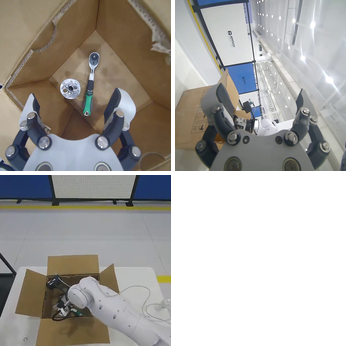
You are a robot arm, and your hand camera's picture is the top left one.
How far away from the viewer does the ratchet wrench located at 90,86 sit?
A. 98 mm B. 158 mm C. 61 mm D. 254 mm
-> D.
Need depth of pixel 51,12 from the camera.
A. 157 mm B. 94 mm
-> B.
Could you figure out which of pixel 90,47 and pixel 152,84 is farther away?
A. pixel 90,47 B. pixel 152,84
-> A.
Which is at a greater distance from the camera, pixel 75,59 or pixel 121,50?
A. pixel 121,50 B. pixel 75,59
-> B.
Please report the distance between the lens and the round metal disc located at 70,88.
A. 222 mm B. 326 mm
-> A.
